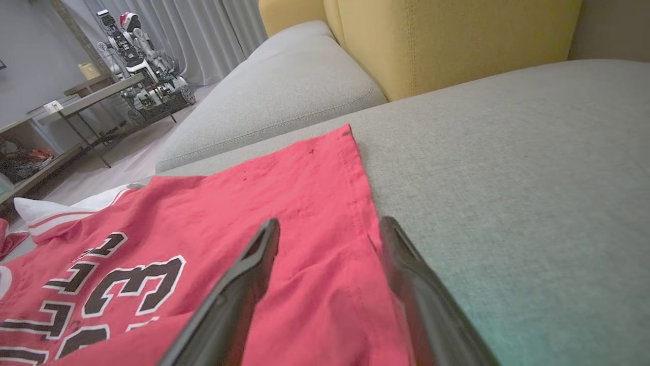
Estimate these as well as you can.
[INFO] farther from lens, the surface at x=570, y=250 or the yellow backrest seen at x=447, y=40: the yellow backrest seen at x=447, y=40
[INFO] greater camera distance (the surface at x=552, y=288, the surface at x=216, y=150): the surface at x=216, y=150
[INFO] the surface at x=560, y=227 depth estimate: 12.7 centimeters
[INFO] the surface at x=144, y=127 distance to camera: 231.6 centimeters
[INFO] shallower of the surface at x=590, y=135 and the surface at x=187, y=57: the surface at x=590, y=135
[INFO] line length the surface at x=560, y=227 to the yellow backrest seen at x=447, y=40: 33.8 centimeters
